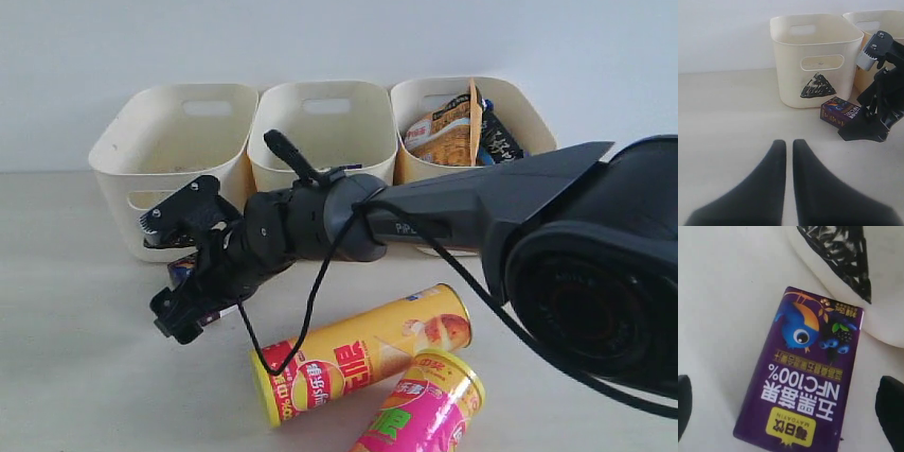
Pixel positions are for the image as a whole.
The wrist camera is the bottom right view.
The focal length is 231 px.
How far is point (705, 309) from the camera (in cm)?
16.4
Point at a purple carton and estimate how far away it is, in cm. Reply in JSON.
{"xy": [804, 372], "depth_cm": 11.8}
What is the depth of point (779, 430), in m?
0.108
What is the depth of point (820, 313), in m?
0.132
